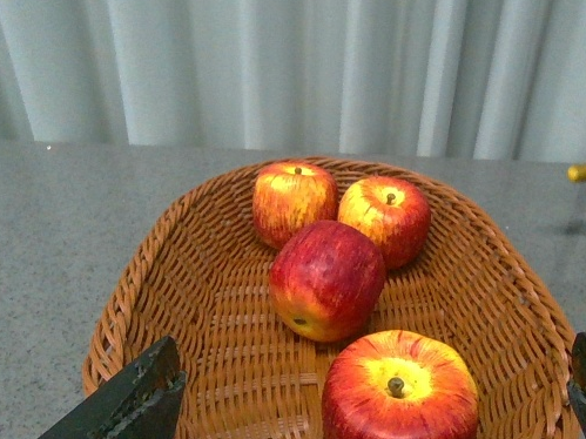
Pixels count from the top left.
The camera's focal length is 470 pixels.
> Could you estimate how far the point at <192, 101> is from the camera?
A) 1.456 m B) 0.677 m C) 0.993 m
B)
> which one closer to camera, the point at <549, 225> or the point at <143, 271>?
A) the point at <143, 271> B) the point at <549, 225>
A)
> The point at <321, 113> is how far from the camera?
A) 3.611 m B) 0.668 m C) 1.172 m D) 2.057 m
B)
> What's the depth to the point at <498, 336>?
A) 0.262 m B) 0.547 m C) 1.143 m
A)
